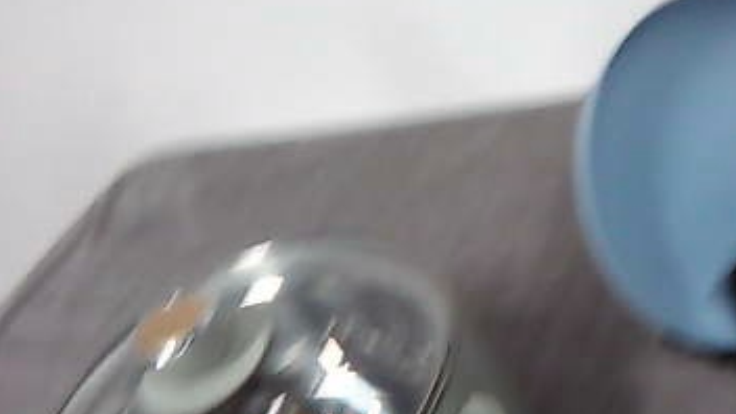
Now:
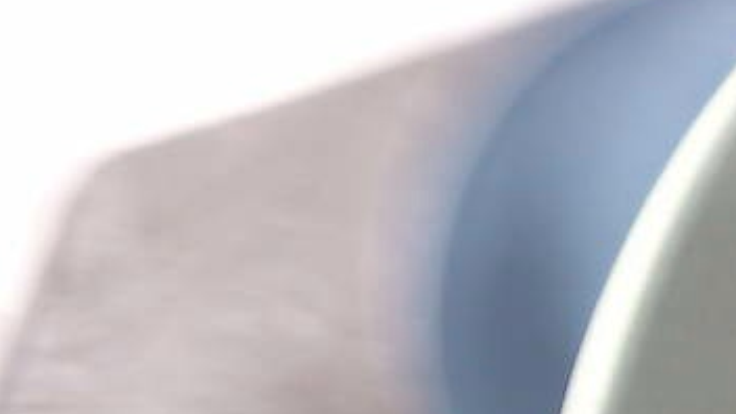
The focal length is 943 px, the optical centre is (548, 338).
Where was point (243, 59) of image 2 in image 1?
[329, 92]
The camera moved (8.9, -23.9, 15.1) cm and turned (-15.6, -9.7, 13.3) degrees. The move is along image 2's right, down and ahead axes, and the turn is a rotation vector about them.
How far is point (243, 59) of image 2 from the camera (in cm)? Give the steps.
Match in image 1: (329, 92)
Lens distortion: small
With the camera's turn undone = (329, 92) rotated by (15.6, 9.7, -13.3) degrees = (392, -150)
Parallax in y = -150 - 59 = -209 px
Pixels from centre = -150 - 338 = -488 px
Depth = (focal length * move down - pixels from centre * move ahead) / parallax = (943 * (-23.9) - (-488) * 15.1) / (-209) = (-22537.7 - (-7368.8)) / (-209) = -15168.9 / (-209) = 72.6 cm
